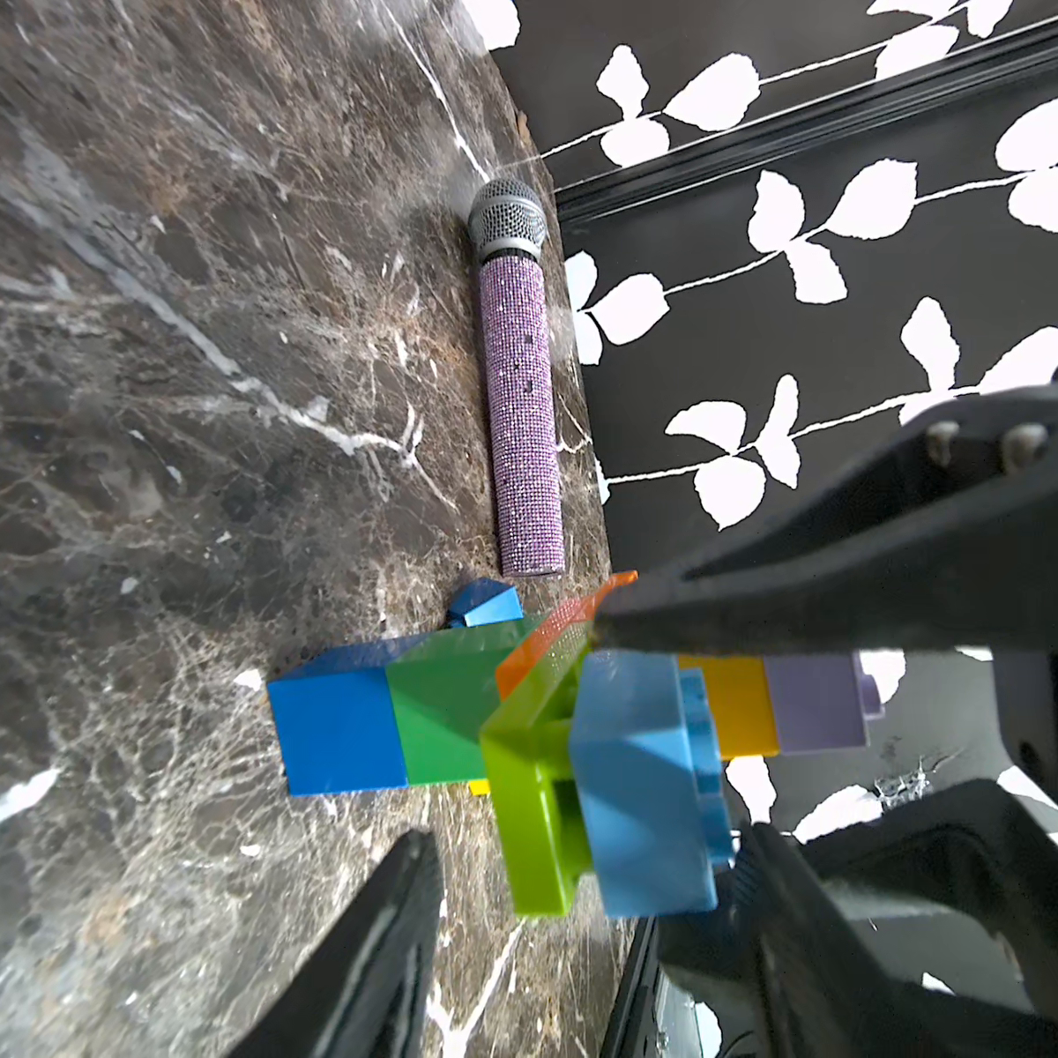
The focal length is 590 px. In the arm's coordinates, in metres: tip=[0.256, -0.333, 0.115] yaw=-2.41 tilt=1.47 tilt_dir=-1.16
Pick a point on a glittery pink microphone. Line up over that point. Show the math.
Glittery pink microphone: pixel (523, 413)
Spot straight below the gripper: (579, 848)
Error right in the picture ≈ 0.091 m (measured parallel to the ground, though from here the point appears left of the landing spot)
Error up in the picture ≈ 0.250 m
Picture right, in the arm's axes = (cos(yaw), sin(yaw)) = (cos(-2.41), sin(-2.41)) = (-0.744, -0.668)
Picture up, in the arm's axes = (-sin(yaw), cos(yaw)) = (0.668, -0.744)
Move = error right × picture right + error up × picture up = 0.091 × (-0.744, -0.668) + 0.250 × (0.668, -0.744) = (0.099, -0.247) m
Target = tip + move = (0.256, -0.333) + (0.099, -0.247) = (0.355, -0.580) m
Length of the move = √(0.099² + (-0.247)²) = 0.266 m
Lined up already (within 0.02 m)? 0.266 ≥ 0.02, so no
